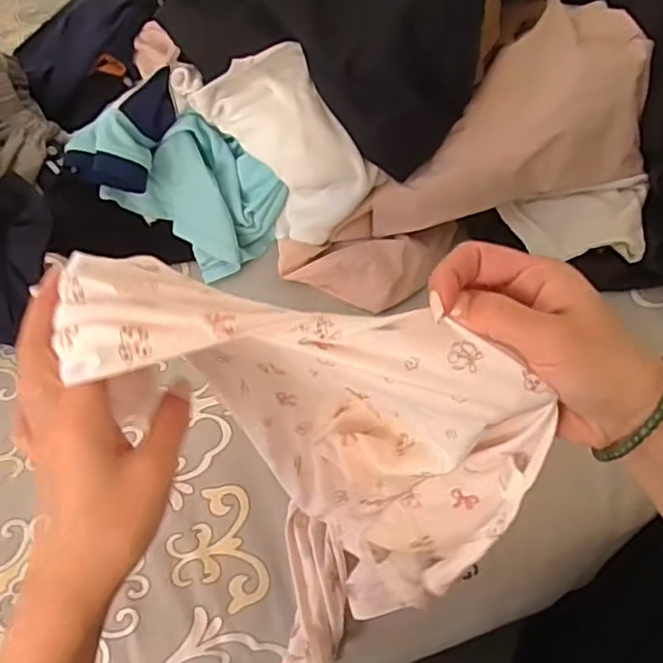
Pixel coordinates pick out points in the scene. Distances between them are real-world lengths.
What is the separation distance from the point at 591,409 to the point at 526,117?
1.263ft

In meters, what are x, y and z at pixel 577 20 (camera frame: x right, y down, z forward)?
(0.243, -0.308, 0.653)

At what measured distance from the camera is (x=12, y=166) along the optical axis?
688 millimetres

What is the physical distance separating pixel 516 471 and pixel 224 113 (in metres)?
0.475

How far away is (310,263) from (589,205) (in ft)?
0.969

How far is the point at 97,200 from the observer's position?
68.6cm

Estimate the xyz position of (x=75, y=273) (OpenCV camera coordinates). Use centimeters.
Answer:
(-13.3, -3.0, 33.6)

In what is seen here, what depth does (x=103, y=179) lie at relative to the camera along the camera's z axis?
66.4 centimetres

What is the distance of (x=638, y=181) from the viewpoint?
68.1 centimetres

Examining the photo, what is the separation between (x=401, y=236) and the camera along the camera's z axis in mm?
676

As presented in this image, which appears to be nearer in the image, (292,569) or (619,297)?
(292,569)

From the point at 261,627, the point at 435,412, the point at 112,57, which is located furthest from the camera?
the point at 112,57

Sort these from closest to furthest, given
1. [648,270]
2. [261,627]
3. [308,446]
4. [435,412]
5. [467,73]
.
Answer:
1. [435,412]
2. [308,446]
3. [261,627]
4. [467,73]
5. [648,270]

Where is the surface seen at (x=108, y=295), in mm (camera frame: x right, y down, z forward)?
(-112, -18, 325)

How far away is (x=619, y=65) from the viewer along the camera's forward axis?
0.628m

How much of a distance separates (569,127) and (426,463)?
0.401 metres

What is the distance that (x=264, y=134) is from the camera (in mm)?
646

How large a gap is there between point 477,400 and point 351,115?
0.388 m

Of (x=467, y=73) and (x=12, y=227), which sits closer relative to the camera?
(x=467, y=73)

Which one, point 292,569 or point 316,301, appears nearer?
point 292,569

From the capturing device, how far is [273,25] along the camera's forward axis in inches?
26.22

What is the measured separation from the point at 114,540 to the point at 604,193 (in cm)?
59.4

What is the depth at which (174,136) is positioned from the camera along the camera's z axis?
0.689 meters
